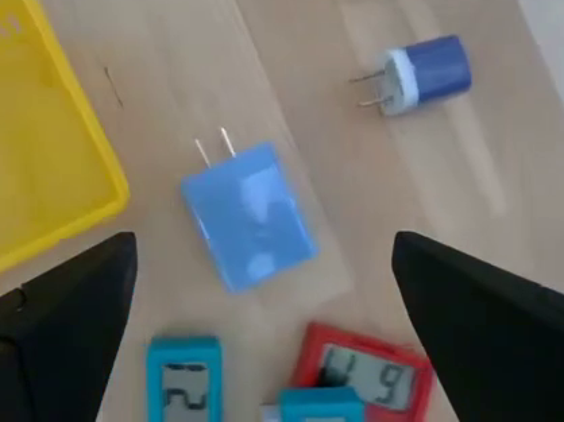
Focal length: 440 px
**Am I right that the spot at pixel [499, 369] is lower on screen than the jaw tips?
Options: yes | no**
yes

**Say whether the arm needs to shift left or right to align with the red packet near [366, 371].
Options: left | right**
right

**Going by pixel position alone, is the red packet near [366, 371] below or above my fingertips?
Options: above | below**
below

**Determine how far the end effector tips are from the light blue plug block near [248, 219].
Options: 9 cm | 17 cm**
9 cm

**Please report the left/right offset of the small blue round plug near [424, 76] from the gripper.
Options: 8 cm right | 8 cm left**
8 cm right

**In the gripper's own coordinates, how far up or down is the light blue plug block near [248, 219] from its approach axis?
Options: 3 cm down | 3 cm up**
3 cm down

